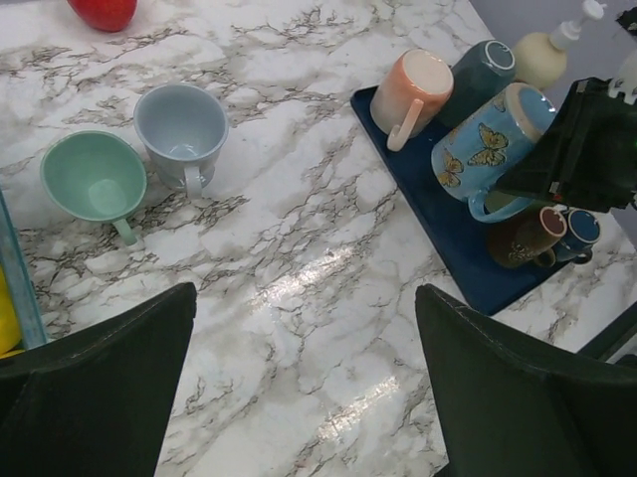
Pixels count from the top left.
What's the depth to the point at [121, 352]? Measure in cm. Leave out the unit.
9.5
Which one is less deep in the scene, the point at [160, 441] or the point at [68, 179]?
point at [160, 441]
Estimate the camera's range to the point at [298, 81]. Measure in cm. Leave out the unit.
54.3
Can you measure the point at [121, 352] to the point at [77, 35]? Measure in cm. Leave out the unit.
52.6
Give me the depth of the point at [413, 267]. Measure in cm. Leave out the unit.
50.4
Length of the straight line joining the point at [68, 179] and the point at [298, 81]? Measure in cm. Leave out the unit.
31.6
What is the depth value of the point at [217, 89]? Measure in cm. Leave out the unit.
50.1
